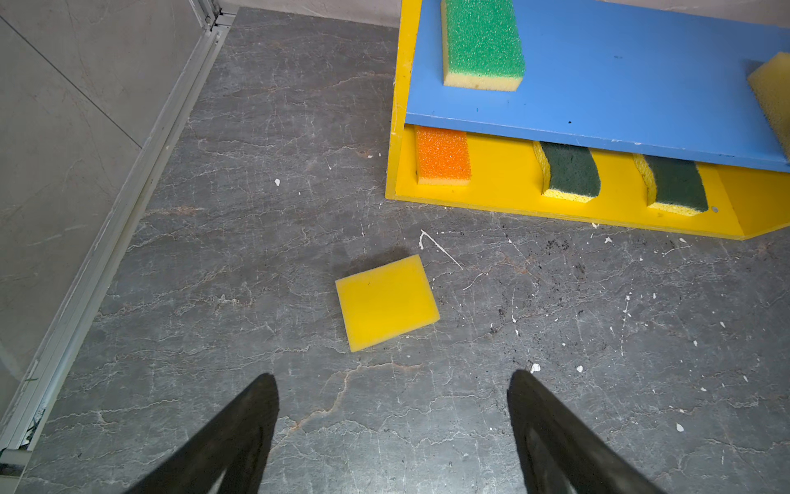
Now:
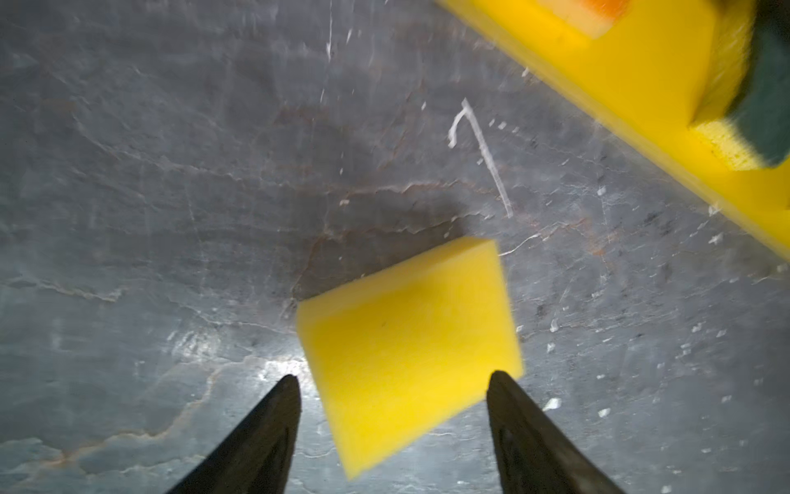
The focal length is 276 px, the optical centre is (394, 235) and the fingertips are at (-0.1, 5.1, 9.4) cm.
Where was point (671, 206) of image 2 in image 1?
[562, 232]
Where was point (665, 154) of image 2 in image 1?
[535, 212]
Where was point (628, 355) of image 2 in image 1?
[579, 325]
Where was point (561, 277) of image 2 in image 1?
[506, 290]
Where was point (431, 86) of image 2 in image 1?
[405, 230]
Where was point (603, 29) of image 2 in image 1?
[467, 181]
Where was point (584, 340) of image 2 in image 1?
[540, 322]
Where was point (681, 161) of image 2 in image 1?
[547, 211]
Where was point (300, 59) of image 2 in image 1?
[353, 241]
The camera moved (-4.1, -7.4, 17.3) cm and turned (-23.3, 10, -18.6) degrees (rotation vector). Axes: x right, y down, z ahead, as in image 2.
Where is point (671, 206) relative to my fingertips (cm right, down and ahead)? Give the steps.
Match in image 1: (562, 232)
Lens distortion: small
With the camera's turn undone = (562, 232) rotated by (23.3, -10, 18.6) degrees = (519, 167)
Disparity in x = 519 − 671 = -152 px
Pixels from centre = 519 − 394 = 125 px
Depth = (focal length × move right − pixels from centre × move ahead) / disparity = (276 × (-4.1) − 125 × 17.3) / (-152) = (-1131.6 − 2162.5) / (-152) = -3294.1 / (-152) = 21.7 cm
Right of the camera ≈ 21.8 cm
Down from the camera ≈ -2.1 cm
Offset = (right, down, depth) − fingertips = (21.8, -2.1, 21.7) − (-0.1, 5.1, 9.4) = (21.9, -7.2, 12.3) cm
Would the fingertips close on that exact spot? no
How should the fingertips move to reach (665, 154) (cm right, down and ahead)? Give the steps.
Match in image 1: (535, 212)
Lens distortion: small
With the camera's turn undone = (535, 212) rotated by (23.3, -10, 18.6) degrees = (506, 139)
Disparity in x = 506 − 665 = -159 px
Pixels from centre = 506 − 394 = 112 px
Depth = (focal length × move right − pixels from centre × move ahead) / disparity = (276 × (-4.1) − 112 × 17.3) / (-159) = (-1131.6 − 1937.6) / (-159) = -3069.2 / (-159) = 19.3 cm
Right of the camera ≈ 19.0 cm
Down from the camera ≈ -5.3 cm
Offset = (right, down, depth) − fingertips = (19.0, -5.3, 19.3) − (-0.1, 5.1, 9.4) = (19.1, -10.4, 9.9) cm
Would the fingertips close on that exact spot? no
